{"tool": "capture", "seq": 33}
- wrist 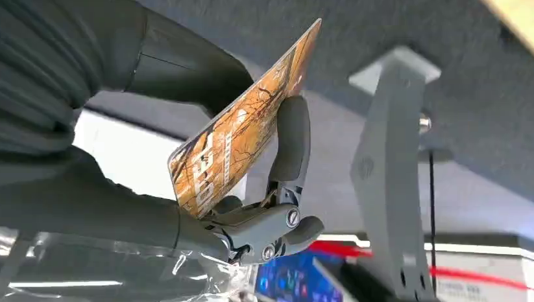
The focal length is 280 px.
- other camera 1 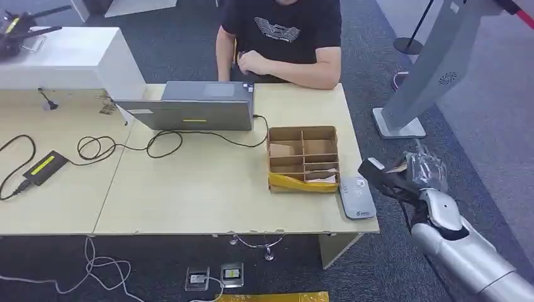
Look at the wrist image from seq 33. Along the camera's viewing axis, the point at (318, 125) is 1.97 m out.
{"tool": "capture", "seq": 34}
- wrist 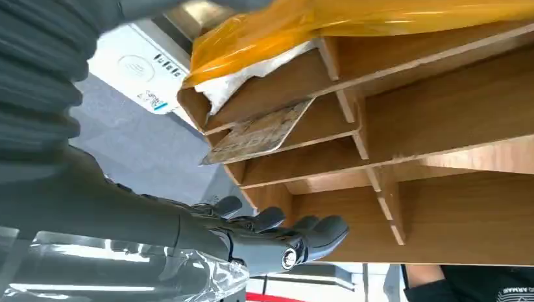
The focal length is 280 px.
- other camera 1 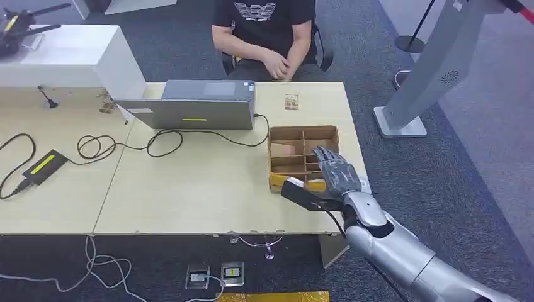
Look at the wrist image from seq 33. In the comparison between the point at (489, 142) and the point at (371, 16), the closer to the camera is the point at (371, 16).
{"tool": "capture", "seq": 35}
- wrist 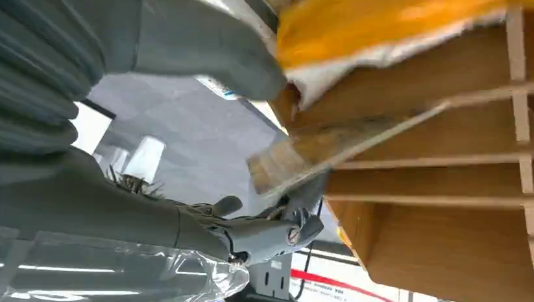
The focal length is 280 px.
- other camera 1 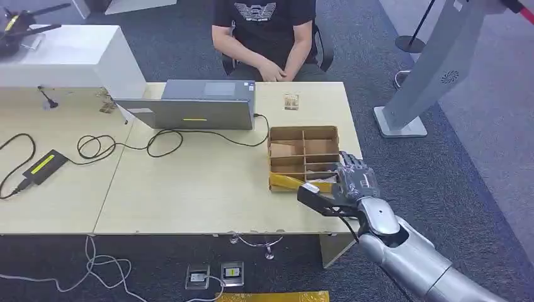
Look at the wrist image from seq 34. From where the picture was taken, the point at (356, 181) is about 0.24 m away.
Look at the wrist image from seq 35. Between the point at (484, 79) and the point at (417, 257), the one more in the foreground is the point at (484, 79).
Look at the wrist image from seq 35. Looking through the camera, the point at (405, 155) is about 0.13 m away.
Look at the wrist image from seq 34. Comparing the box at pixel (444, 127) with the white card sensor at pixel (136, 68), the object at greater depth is the white card sensor.
